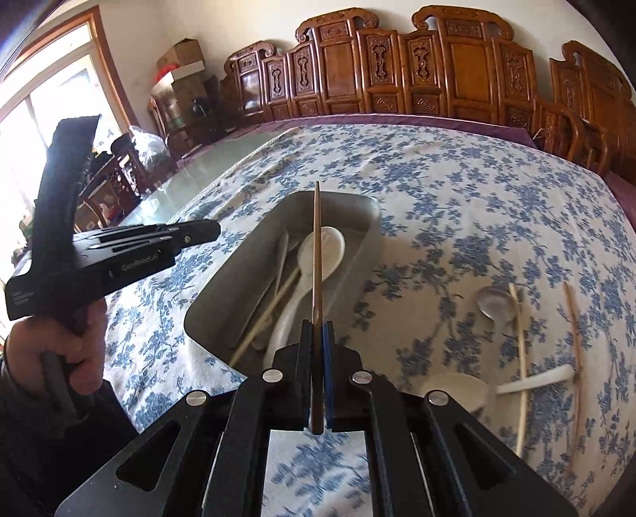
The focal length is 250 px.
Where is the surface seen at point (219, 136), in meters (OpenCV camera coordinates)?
(-0.738, -0.998, 1.555)

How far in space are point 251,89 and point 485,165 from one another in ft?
5.558

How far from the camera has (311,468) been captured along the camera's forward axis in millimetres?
137

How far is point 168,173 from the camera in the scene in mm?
1456

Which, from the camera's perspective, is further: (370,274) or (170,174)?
(170,174)

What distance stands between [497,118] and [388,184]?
40.20 inches

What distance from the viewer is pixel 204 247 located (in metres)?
0.358

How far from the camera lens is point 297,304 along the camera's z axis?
216 millimetres

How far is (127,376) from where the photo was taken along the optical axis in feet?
0.725

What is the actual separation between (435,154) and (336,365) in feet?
1.533

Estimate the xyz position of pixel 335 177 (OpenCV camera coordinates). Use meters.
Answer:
(0.033, -0.159, 0.405)

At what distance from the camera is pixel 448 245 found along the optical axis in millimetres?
250

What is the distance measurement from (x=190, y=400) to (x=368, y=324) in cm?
17.2

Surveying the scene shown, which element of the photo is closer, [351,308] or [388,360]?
[388,360]

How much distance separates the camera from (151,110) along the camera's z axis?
135.8cm

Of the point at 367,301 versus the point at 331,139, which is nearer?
the point at 367,301

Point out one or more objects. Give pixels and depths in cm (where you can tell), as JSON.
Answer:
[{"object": "brown chopstick", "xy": [317, 255]}, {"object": "metal tray", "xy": [223, 294], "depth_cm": 23.1}]

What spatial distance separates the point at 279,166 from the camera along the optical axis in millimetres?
492
